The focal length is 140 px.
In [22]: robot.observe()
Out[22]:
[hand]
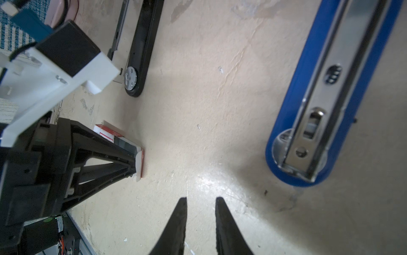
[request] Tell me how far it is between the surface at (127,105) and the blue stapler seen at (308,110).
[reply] 0.214 m
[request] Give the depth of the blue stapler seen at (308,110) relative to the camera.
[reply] 0.072 m
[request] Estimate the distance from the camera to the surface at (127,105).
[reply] 0.209 m
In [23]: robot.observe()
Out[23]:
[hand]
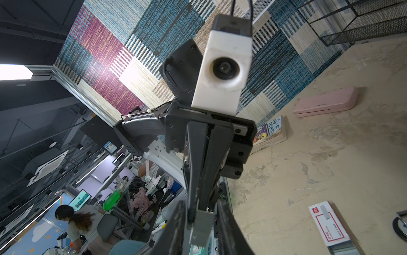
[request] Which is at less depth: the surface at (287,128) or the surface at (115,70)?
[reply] the surface at (287,128)
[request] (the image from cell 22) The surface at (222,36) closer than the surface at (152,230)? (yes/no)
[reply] yes
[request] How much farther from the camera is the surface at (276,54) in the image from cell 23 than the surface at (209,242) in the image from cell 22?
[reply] 0.523 m
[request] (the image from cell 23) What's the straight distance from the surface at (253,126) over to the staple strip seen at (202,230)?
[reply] 0.104 m
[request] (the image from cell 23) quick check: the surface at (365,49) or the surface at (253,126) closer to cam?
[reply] the surface at (253,126)
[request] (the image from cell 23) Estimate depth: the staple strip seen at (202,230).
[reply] 0.096 m
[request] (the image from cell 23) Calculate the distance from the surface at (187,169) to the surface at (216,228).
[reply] 0.412 m
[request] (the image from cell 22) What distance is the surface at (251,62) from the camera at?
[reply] 0.112 m
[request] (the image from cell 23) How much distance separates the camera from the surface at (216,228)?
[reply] 0.462 m
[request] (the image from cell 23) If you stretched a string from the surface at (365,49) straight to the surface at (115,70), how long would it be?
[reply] 1.022 m
